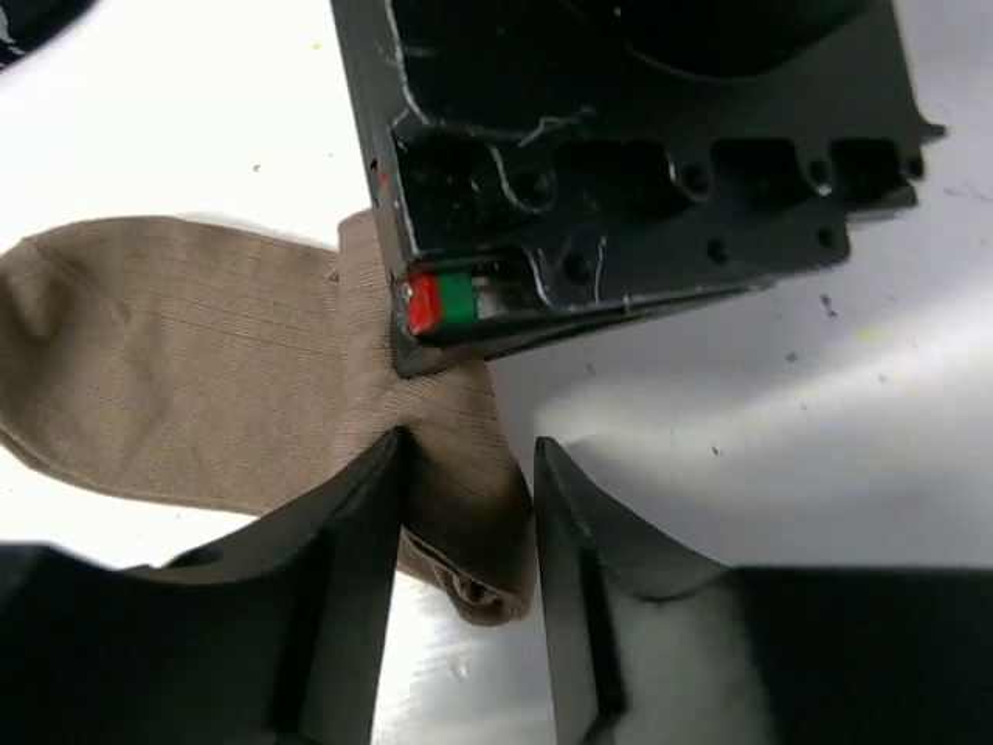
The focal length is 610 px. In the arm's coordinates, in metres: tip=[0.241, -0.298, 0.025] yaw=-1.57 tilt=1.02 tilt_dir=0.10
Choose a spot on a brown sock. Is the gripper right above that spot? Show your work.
Brown sock: pixel (197, 365)
Where the gripper would land: (470, 448)
Offset right in the picture ~ -0.085 m
Offset up in the picture ~ 0.024 m
Picture right, in the arm's axes = (cos(yaw), sin(yaw)) = (cos(-1.57), sin(-1.57)) = (0.001, -1.000)
Picture up, in the arm's axes = (-sin(yaw), cos(yaw)) = (1.000, 0.001)
Move = offset right * picture right + offset up * picture up = -0.085 * (0.001, -1.000) + 0.024 * (1.000, 0.001) = (0.024, 0.085) m
New position = tip + move = (0.241, -0.298) + (0.024, 0.085) = (0.265, -0.213) m
Length of the move = sqrt(0.024**2 + 0.085**2) = 0.088 m
Lined up (within 0.02 m)? 0.088 >= 0.02, so no
